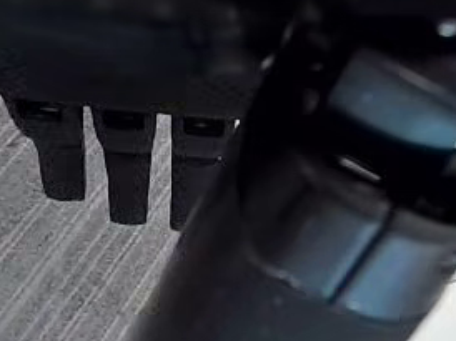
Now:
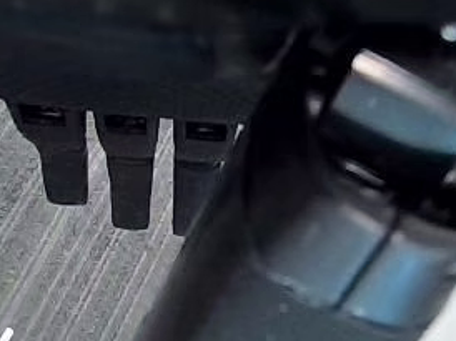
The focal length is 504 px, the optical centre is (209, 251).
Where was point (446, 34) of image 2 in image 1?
on the gripper
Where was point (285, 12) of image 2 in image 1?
on the gripper
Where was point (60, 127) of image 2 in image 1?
on the gripper
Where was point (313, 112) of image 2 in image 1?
on the gripper
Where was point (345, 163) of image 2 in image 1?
on the gripper
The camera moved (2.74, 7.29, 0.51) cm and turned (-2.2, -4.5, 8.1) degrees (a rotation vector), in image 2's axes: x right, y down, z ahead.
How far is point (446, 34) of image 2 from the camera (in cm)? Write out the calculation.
Same point in image 1: it moves with the camera, so can't triangulate
Estimated depth ≈ 5.0 cm
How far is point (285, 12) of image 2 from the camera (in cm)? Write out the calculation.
Same point in image 1: it moves with the camera, so can't triangulate
Estimated depth ≈ 5.3 cm
